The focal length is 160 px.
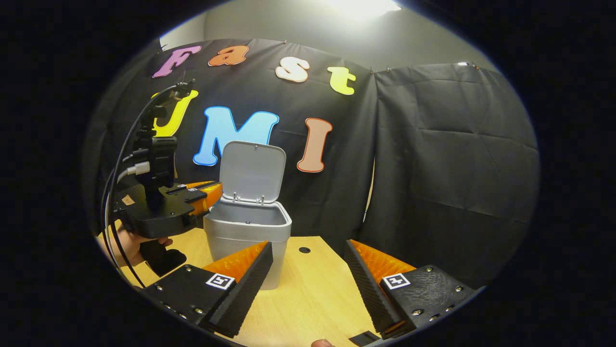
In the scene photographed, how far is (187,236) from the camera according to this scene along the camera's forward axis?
457 mm

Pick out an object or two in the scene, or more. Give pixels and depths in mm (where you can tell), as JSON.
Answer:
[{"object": "wooden table", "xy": [313, 299]}, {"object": "grey desktop bin", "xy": [248, 236], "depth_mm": 281}]

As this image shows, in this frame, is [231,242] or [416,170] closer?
[231,242]

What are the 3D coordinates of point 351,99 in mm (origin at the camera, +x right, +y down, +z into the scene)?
(247, -533, 774)

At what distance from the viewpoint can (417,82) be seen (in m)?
0.524

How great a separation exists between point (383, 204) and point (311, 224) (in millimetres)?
420

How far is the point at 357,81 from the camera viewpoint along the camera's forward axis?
76.8 cm

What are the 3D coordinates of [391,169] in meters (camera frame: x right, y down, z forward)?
(0.417, -0.051, 0.709)

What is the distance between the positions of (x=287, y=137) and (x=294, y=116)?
11.8 centimetres

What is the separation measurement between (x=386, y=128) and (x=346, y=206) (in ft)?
1.825

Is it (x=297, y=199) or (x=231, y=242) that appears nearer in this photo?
(x=231, y=242)

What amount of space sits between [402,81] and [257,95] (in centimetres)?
82.7

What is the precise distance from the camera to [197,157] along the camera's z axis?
1.704ft

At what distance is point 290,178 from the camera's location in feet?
2.378

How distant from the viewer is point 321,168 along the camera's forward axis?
784 millimetres

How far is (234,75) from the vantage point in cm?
51.5

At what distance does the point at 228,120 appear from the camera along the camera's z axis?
0.543 metres

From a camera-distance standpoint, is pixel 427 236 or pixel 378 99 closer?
pixel 427 236
